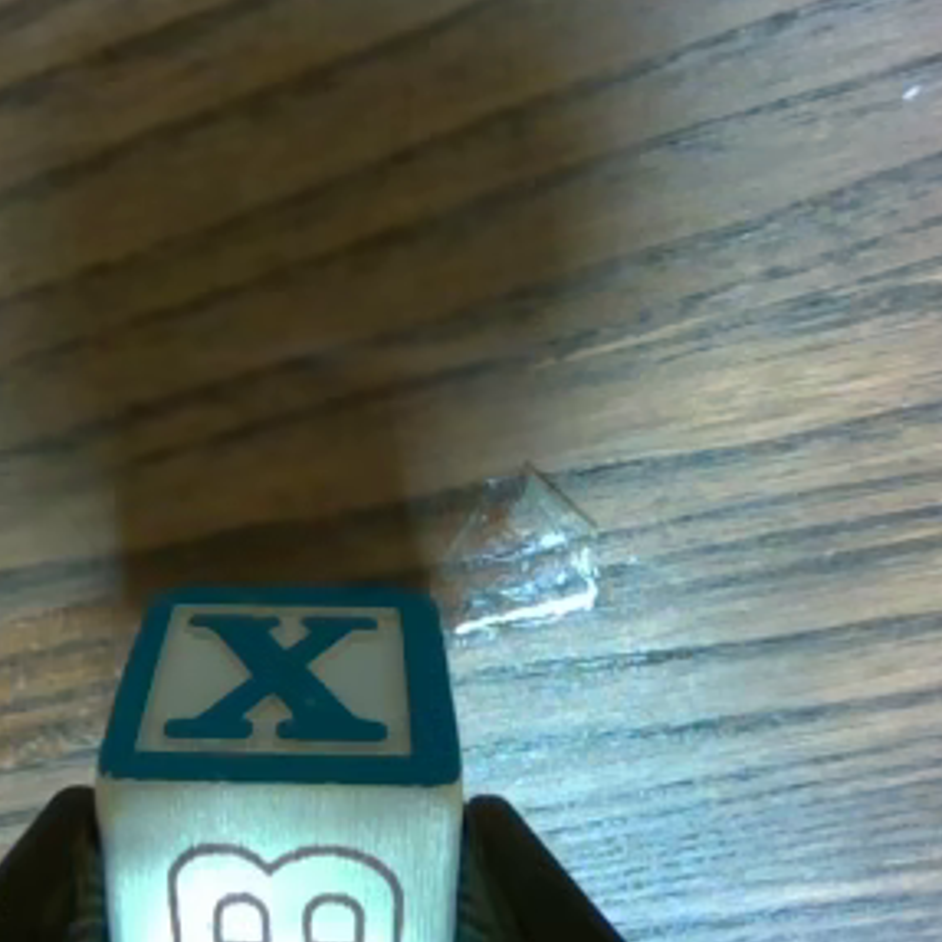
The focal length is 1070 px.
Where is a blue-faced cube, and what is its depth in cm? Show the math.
Position in the image: (277, 759)
Edge pixels: (100, 820), (461, 820)
Size in the image = 461 - 100 = 361 px
True size ≈ 2.8 cm
Depth = focal length * true size / size in the image = 1070 * 2.8 / 361 = 8.3 cm
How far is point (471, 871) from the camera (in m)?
0.083
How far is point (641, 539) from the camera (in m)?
0.108
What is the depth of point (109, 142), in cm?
9.5
